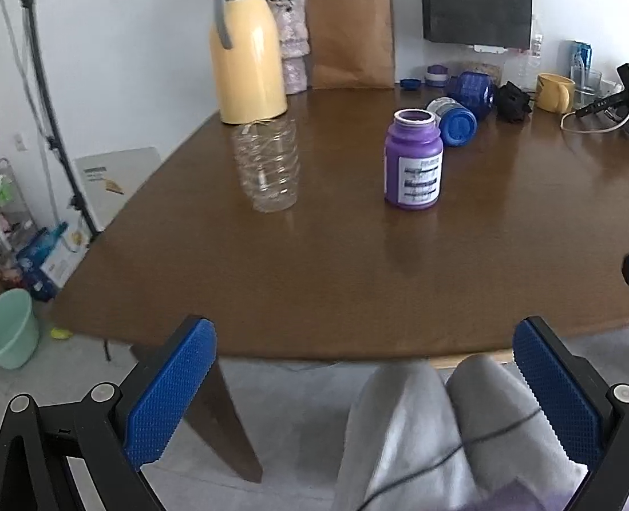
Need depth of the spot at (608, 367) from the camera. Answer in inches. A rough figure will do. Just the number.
31
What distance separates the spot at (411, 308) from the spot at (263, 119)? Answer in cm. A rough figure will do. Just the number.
52
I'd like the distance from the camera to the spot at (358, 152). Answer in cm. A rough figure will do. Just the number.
49
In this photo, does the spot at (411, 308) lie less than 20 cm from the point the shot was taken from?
no
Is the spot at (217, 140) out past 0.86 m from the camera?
no
